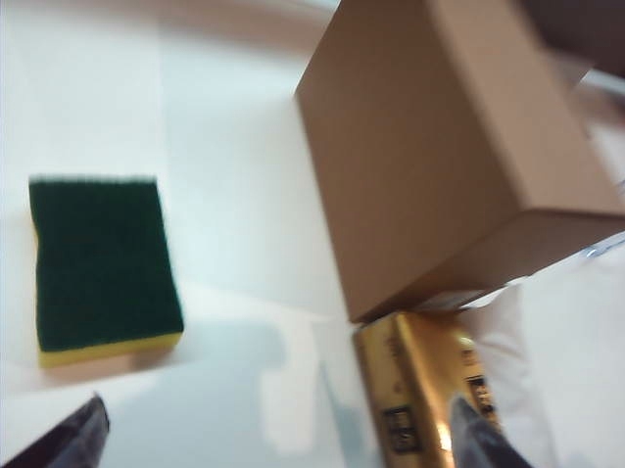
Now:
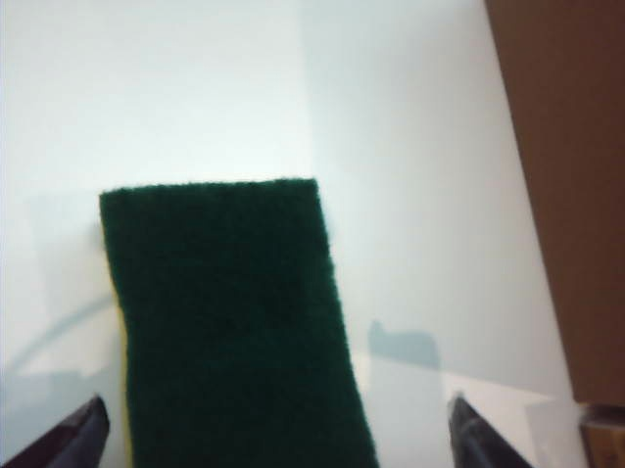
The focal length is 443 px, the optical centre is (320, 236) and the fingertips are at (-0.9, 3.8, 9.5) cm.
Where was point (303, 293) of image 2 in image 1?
[144, 235]
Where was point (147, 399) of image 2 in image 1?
[51, 274]
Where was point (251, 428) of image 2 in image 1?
[107, 293]
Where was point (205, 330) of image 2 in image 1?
[84, 246]
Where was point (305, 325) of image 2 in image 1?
[143, 250]
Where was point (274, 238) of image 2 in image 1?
[129, 208]
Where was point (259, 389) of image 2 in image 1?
[113, 275]
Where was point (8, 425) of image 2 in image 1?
out of view
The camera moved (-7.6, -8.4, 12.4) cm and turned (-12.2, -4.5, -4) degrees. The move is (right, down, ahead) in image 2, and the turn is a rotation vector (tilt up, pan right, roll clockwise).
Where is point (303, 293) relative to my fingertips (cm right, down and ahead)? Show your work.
In image 1: (144, 235)
Lens distortion: small
Without the rotation = (144, 235) rotated by (12.2, 4.5, 4) degrees = (183, 129)
Shift in y = 129 − 293 = -164 px
Pixels from centre = 129 − 236 = -107 px
Depth = (focal length × move down − pixels from centre × move ahead) / shift = (443 × (-8.4) − (-107) × 12.4) / (-164) = (-3721.2 − (-1326.8)) / (-164) = -2394.4 / (-164) = 14.6 cm
Right of the camera = (x − centre x) × depth / focal length = (303 − 320) × 14.6 / 443 = -0.6 cm
Down from the camera = (y − centre y) × depth / focal length = (293 − 236) × 14.6 / 443 = 1.9 cm
From the fingertips = (right, down, depth) − fingertips = (-0.6, 1.9, 14.6) − (-0.9, 3.8, 9.5) = (0.3, -1.9, 5.1) cm
Would closing now pinch that exact spot? no
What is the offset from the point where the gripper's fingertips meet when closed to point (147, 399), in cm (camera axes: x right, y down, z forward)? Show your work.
In image 1: (51, 274)
Lens distortion: small
Without the rotation = (51, 274) rotated by (12.2, 4.5, 4) degrees = (96, 163)
Shift in y = 163 − 399 = -236 px
Pixels from centre = 163 − 236 = -73 px
Depth = (focal length × move down − pixels from centre × move ahead) / shift = (443 × (-8.4) − (-73) × 12.4) / (-236) = (-3721.2 − (-905.2)) / (-236) = -2816 / (-236) = 11.9 cm
Right of the camera = (x − centre x) × depth / focal length = (147 − 320) × 11.9 / 443 = -4.6 cm
Down from the camera = (y − centre y) × depth / focal length = (399 − 236) × 11.9 / 443 = 4.4 cm
From the fingertips = (right, down, depth) − fingertips = (-4.6, 4.4, 11.9) − (-0.9, 3.8, 9.5) = (-3.7, 0.6, 2.4) cm
Would closing now pinch that exact spot? no
